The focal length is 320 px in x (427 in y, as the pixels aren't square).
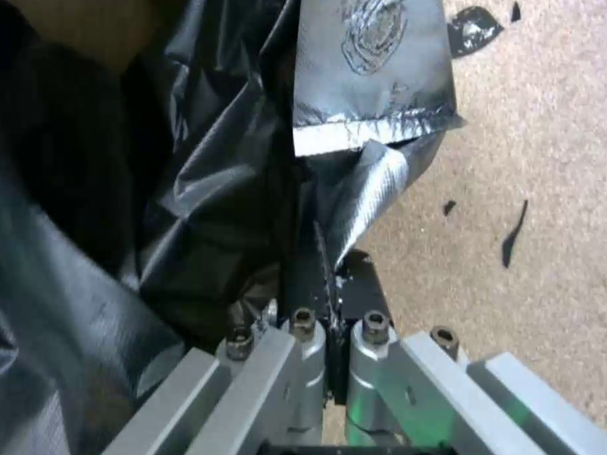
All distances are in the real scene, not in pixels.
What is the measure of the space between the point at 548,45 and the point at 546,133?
0.278 ft

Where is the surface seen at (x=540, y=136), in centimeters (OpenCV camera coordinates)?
(25.1, -7.2, 34.3)

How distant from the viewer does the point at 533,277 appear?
12.40 inches

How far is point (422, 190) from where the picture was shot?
0.37 meters

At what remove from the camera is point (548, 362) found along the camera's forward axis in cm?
29.6

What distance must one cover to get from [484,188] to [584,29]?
0.573 ft

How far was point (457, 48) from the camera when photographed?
39.6 cm

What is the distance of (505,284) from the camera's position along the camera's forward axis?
1.051 feet

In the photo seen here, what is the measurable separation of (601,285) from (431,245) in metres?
0.15

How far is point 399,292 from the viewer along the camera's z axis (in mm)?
346

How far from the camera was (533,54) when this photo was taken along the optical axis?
0.37 meters

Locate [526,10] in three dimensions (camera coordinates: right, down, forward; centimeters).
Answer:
(26.4, -19.2, 38.1)

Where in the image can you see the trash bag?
(199, 204)

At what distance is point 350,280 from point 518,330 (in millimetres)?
277

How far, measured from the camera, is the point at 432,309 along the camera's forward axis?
0.34 m
